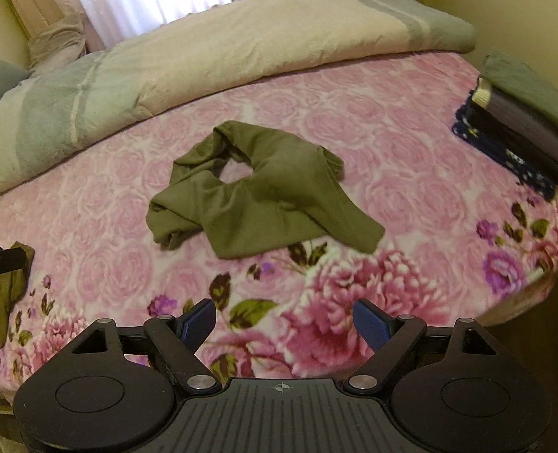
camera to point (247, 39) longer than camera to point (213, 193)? yep
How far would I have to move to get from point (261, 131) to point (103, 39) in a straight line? 1.684 metres
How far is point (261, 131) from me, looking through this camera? 0.532 metres
